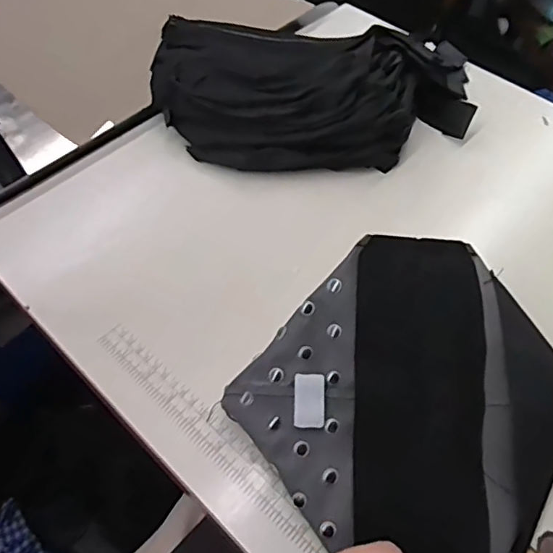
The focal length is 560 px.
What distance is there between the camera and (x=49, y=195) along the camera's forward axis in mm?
531

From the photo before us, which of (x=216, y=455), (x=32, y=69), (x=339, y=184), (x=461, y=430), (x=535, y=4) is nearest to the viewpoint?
(x=461, y=430)

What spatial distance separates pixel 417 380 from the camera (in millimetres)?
354

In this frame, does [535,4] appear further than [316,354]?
Yes

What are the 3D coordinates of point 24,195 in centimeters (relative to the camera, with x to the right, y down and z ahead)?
(-23.2, -7.5, 52.5)

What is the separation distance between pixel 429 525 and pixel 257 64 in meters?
0.44

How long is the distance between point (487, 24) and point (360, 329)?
1.27 m

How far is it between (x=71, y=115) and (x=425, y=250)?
21.23 inches

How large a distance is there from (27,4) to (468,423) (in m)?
0.71

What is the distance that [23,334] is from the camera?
0.73 m

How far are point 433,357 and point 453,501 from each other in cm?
8.7

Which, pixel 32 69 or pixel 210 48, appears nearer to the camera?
pixel 210 48

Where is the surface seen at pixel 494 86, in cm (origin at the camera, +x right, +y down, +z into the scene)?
(24.6, -21.4, 61.7)

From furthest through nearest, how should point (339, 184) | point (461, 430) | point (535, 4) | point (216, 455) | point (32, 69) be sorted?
point (535, 4) → point (32, 69) → point (339, 184) → point (216, 455) → point (461, 430)

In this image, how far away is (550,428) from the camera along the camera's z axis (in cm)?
35.5

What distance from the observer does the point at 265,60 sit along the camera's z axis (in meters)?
0.57

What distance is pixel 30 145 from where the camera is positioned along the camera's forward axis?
2.156 feet

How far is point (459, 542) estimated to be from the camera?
1.113ft

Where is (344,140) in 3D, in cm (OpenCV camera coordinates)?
(6.5, -12.9, 52.5)

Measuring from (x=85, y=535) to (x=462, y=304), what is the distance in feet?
2.02

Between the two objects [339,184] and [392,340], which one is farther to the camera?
[339,184]

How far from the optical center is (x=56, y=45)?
718 mm

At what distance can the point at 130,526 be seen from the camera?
25.02 inches
